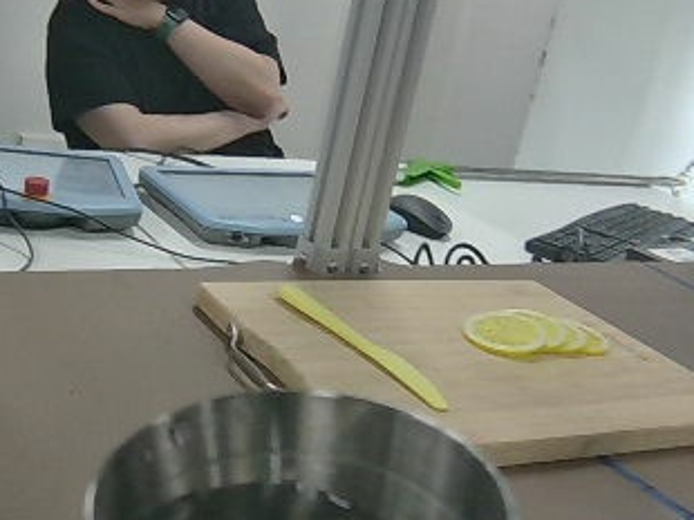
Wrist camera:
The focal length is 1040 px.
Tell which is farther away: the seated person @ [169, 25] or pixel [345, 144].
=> The seated person @ [169, 25] is deeper.
